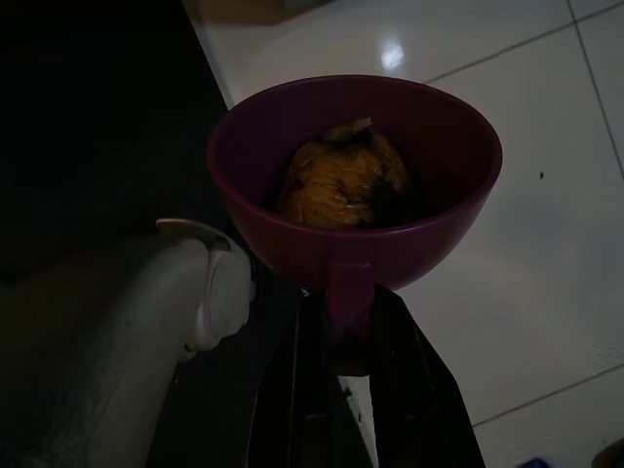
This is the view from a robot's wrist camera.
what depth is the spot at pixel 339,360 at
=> 9.2 cm from the camera.
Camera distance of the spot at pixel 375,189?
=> Roughly 14.6 cm from the viewpoint.
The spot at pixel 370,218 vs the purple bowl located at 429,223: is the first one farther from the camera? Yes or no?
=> Yes.
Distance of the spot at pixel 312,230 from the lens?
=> The spot at pixel 312,230 sits about 9.3 cm away.
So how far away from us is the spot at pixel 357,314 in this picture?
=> 9.3 cm, roughly.
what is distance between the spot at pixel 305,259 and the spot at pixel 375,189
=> About 5.4 cm apart.
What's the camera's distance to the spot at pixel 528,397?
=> About 69.5 cm from the camera.
